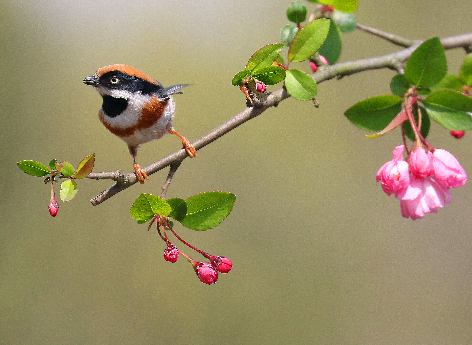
* **Euclidean distance the green leaf at (x=374, y=112) to the pink flower cluster at (x=421, y=180):** 3.3cm
* **the pink flower cluster at (x=421, y=180) distance from lens:** 18.1cm
* **the pink blossom at (x=422, y=197) depth from viewpoint:** 18.0cm
